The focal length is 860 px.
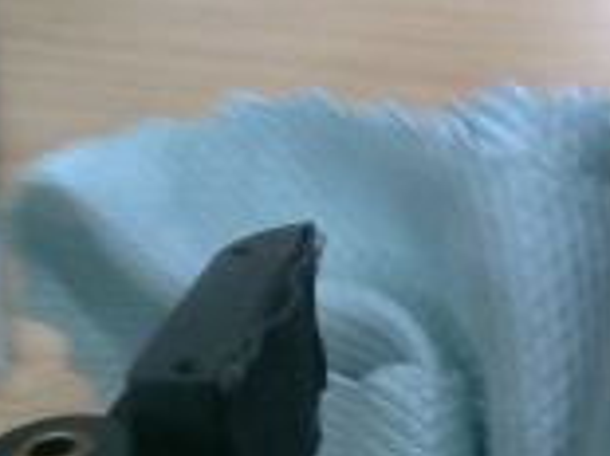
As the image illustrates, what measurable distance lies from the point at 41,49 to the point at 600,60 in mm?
149

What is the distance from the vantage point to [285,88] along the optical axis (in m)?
0.220

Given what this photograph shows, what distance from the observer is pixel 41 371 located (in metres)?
0.185

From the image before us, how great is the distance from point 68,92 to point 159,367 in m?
0.176

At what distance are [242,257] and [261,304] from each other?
12 millimetres

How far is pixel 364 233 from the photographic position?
12.4 cm

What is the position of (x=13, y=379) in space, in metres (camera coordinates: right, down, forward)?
(-0.057, 0.031, 0.186)

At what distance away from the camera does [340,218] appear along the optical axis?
0.411 ft

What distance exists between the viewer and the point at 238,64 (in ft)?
0.751

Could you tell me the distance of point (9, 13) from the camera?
26.0cm

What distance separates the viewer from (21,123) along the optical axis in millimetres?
231

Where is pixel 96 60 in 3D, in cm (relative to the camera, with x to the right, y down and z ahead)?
(-5.3, -4.4, 24.1)

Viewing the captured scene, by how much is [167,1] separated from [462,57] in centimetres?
8.7

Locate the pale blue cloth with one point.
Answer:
[521,422]

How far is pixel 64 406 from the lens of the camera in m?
0.179
